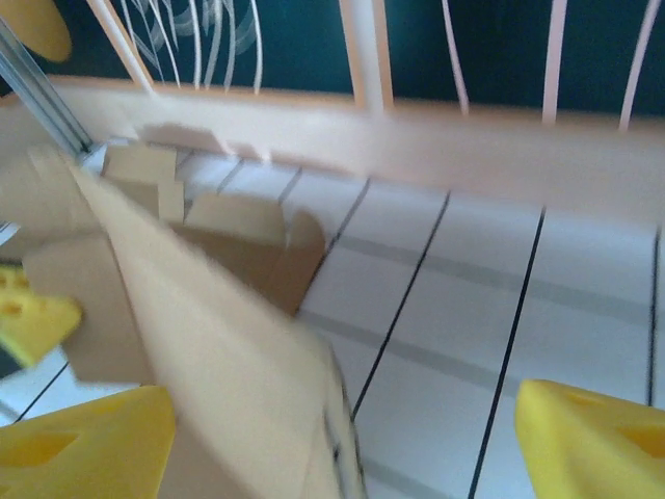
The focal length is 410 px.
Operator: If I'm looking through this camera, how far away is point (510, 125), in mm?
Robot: 373 millimeters.
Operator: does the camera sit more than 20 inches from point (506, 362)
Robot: No.
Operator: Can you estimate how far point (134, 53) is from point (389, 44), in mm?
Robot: 358 millimeters.
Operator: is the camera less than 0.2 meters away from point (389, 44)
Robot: No.
